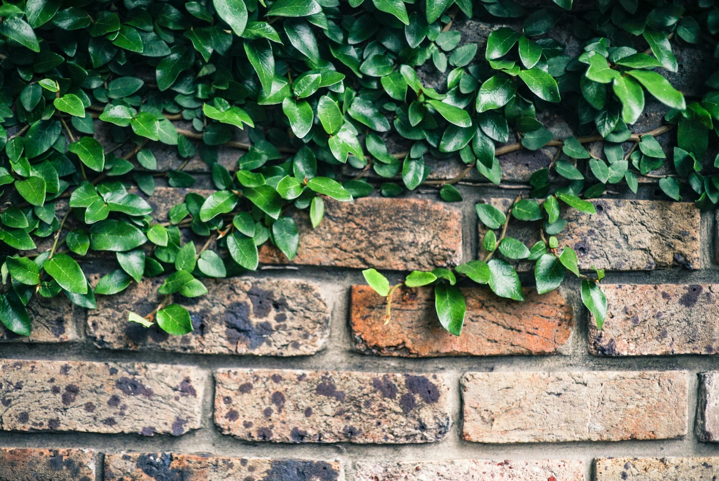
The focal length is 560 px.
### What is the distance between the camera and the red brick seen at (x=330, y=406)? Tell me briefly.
49.7 cm or so.

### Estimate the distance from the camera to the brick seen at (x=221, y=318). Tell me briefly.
Its depth is about 49.6 cm.

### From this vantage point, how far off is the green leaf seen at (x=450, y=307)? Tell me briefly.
Close to 48.6 cm.

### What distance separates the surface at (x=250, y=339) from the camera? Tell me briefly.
I'd say 49.6 cm.

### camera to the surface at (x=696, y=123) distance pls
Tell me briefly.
Roughly 50.3 cm from the viewpoint.

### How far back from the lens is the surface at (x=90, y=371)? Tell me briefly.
Close to 49.7 cm.

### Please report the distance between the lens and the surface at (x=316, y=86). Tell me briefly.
47.5 cm from the camera.

